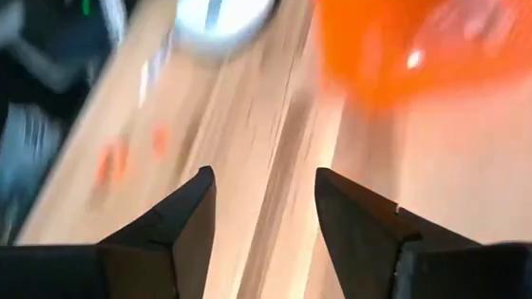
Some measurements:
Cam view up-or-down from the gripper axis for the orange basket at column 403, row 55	up
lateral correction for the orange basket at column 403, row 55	right
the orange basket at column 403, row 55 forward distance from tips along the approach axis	12.4 centimeters
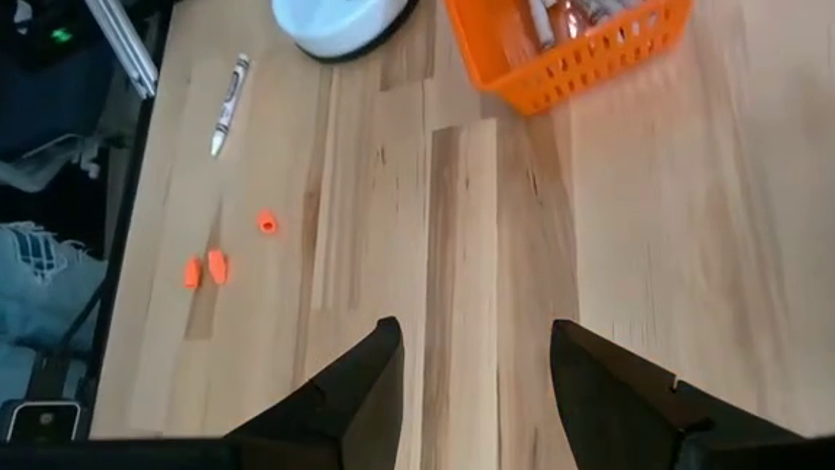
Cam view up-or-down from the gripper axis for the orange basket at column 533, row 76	up
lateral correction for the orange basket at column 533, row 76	right
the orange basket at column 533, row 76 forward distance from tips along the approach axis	15.3 centimeters
